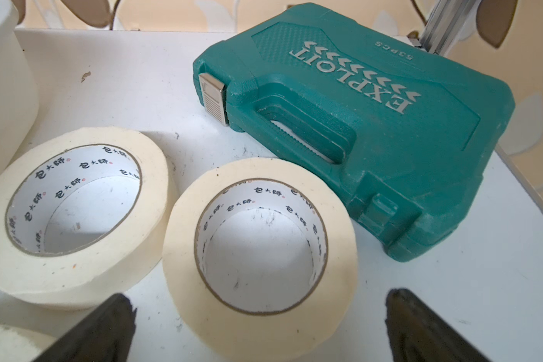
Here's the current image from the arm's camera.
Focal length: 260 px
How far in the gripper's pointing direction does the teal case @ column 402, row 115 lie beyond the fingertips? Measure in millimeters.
approximately 137 mm
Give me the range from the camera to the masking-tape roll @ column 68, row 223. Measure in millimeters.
approximately 195 mm
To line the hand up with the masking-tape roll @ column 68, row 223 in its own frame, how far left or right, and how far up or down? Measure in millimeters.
left by 145 mm; down by 37 mm
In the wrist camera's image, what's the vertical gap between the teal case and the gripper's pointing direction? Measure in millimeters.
up by 28 mm
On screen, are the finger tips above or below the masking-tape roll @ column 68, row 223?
below
